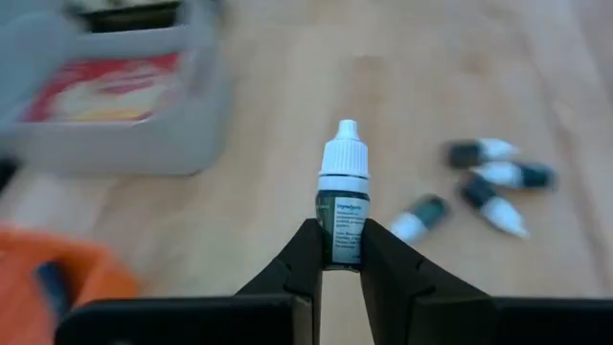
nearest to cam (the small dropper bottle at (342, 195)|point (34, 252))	small dropper bottle at (342, 195)
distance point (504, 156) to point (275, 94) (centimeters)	21.2
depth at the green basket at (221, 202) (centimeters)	Not in the image.
